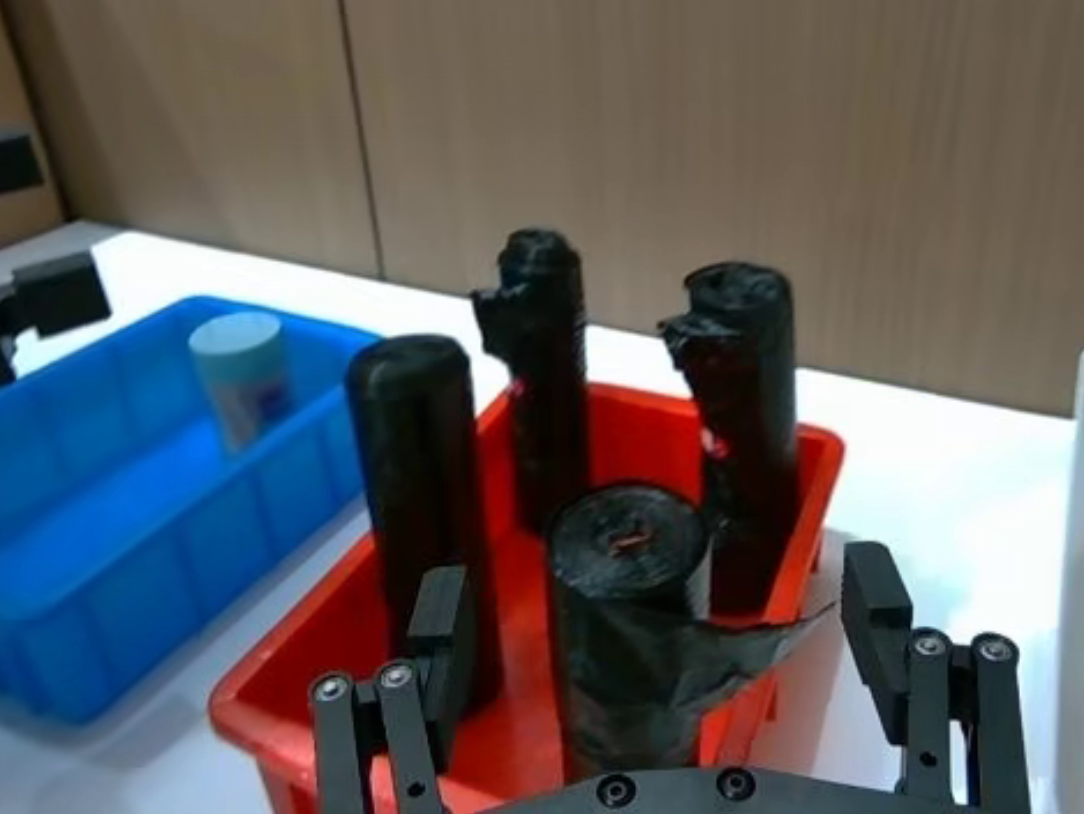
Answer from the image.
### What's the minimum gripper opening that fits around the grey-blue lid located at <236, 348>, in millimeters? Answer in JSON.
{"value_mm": 49}

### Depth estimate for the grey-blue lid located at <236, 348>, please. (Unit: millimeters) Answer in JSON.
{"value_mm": 497}

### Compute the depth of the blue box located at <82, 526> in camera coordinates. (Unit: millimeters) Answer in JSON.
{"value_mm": 491}

